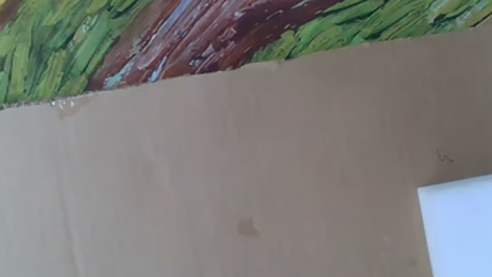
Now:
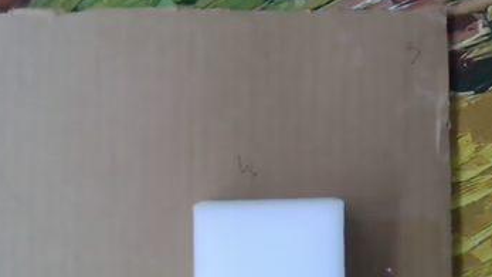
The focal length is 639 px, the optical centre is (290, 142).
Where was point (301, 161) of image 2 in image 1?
[485, 145]
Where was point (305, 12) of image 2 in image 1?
[468, 29]
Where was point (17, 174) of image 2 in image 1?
[271, 191]
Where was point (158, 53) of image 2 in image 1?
[360, 80]
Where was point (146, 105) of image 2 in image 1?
[359, 122]
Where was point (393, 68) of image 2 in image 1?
out of view
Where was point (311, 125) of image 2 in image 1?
[488, 117]
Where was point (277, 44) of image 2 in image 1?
[451, 59]
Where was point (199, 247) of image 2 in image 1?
[433, 223]
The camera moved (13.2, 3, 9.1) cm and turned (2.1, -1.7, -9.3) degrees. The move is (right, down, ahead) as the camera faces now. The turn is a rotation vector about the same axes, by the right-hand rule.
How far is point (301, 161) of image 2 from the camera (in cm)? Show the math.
Same point in image 1: (485, 145)
Lens distortion: small
With the camera's turn undone = (485, 145) rotated by (-2.1, 1.7, 9.3) degrees = (501, 202)
Disparity in x = 501 - 301 = 200 px
Pixels from centre = 501 - 290 = 211 px
Depth = (focal length * move right - pixels from centre * move ahead) / disparity = (639 * 13.2 - 211 * 9.1) / 200 = (8434.8 - 1920.1) / 200 = 6514.7 / 200 = 32.6 cm
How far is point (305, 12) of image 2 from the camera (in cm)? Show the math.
Same point in image 1: (468, 29)
Lens distortion: small
With the camera's turn undone = (468, 29) rotated by (-2.1, 1.7, 9.3) degrees = (502, 84)
Disparity in x = 502 - 305 = 197 px
Pixels from centre = 502 - 290 = 212 px
Depth = (focal length * move right - pixels from centre * move ahead) / disparity = (639 * 13.2 - 212 * 9.1) / 197 = (8434.8 - 1929.2) / 197 = 6505.6 / 197 = 33.0 cm
